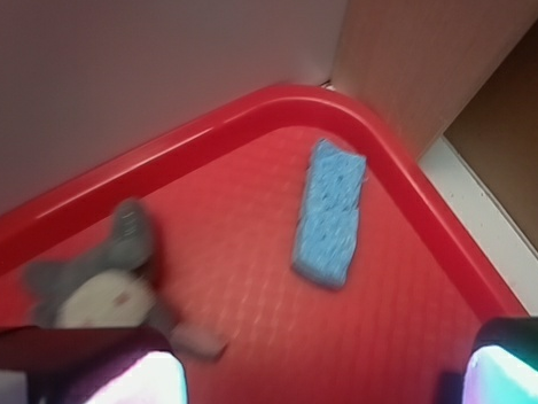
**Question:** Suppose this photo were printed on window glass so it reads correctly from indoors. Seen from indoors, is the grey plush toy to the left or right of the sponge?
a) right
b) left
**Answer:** b)

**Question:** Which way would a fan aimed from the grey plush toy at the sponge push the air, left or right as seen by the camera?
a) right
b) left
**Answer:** a)

